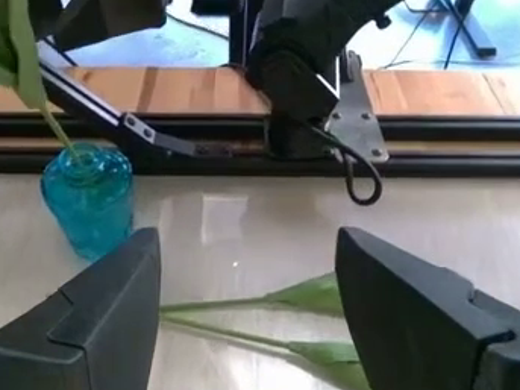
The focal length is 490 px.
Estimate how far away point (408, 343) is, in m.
0.075
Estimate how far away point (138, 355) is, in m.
0.082
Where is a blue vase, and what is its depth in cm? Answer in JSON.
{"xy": [85, 196], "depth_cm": 36.8}
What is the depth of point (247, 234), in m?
0.431
